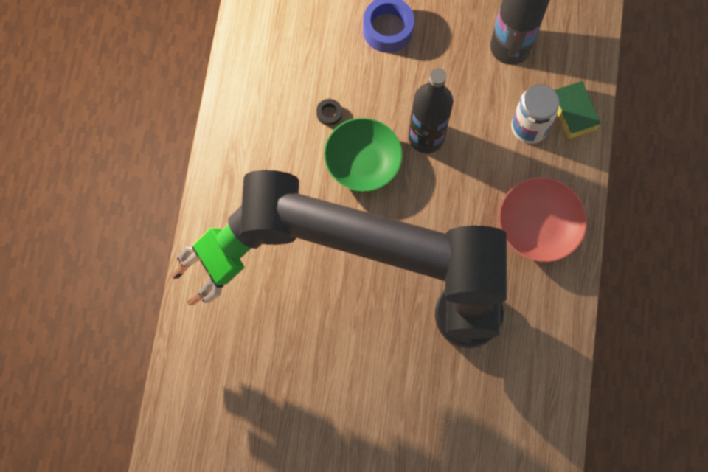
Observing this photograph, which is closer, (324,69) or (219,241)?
(219,241)

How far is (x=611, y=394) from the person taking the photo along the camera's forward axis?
3040 millimetres

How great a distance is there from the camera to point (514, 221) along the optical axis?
7.303 feet

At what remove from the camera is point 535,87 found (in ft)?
7.105

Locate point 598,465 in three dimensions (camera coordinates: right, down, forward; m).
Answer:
(0.659, 0.620, 2.987)

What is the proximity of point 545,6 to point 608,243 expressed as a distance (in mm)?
1203

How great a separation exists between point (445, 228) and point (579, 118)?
35.5 centimetres

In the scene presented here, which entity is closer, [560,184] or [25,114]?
[560,184]

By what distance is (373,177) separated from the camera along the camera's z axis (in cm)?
225.1

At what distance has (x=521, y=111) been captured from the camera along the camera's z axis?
2175 millimetres

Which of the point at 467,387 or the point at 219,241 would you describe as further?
the point at 467,387

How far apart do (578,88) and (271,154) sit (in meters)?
0.646

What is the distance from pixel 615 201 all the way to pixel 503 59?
1.023 meters

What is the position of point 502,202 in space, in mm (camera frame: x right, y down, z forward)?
(295, -67, 2200)

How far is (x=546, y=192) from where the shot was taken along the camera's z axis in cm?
223.4

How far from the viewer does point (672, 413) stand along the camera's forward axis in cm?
302.7

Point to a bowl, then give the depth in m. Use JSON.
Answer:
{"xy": [363, 154], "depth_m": 2.266}

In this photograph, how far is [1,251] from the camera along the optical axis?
3.139 metres
